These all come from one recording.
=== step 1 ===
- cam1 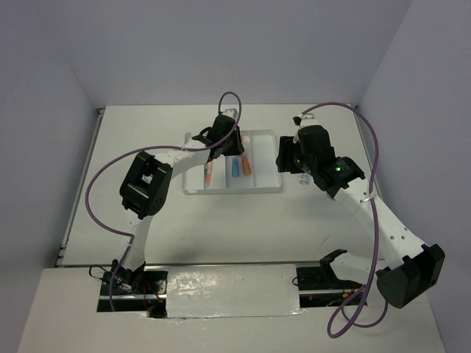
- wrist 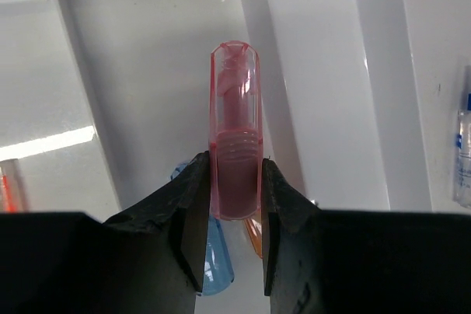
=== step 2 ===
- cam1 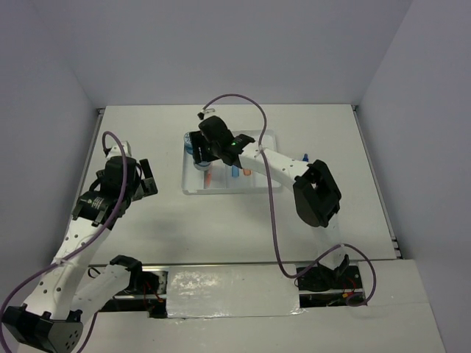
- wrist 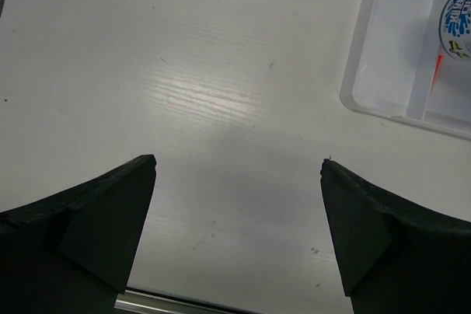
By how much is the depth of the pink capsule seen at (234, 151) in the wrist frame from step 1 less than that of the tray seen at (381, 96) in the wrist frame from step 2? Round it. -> 21 cm.
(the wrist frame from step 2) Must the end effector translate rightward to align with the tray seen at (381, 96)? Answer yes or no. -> Yes.
